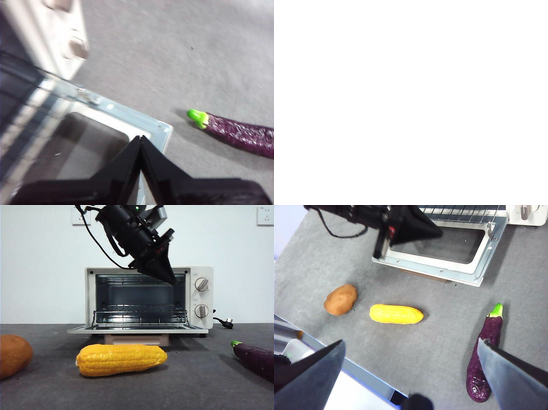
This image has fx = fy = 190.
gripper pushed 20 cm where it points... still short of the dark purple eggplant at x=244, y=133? No.
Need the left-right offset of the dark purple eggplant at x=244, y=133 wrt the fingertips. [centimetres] 14.5 right
